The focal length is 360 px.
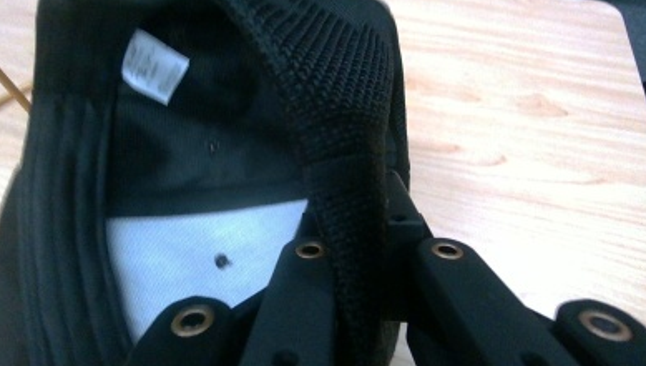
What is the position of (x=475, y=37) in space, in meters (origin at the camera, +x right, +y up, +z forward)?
(0.147, 0.140, 0.343)

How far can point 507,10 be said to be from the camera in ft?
1.210

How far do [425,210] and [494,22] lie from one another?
0.787ft

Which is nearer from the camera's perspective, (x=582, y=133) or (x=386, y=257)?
(x=386, y=257)

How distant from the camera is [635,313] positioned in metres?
0.197

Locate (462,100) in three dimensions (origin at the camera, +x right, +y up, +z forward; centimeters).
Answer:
(11.4, 6.7, 29.4)

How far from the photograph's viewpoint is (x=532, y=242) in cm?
22.2

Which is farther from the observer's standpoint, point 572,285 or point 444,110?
point 444,110

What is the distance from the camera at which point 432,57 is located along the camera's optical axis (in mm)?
326

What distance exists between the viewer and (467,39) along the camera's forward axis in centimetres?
34.2

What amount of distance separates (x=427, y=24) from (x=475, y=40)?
0.164 ft

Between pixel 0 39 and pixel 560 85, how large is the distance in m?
0.527

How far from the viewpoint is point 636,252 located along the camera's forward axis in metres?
0.218

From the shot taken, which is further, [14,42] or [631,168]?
[14,42]

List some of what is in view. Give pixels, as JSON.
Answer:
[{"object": "white label", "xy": [153, 65]}]

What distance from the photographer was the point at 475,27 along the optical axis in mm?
353

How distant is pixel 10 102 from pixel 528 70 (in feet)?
1.458

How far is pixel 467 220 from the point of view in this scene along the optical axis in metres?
0.231
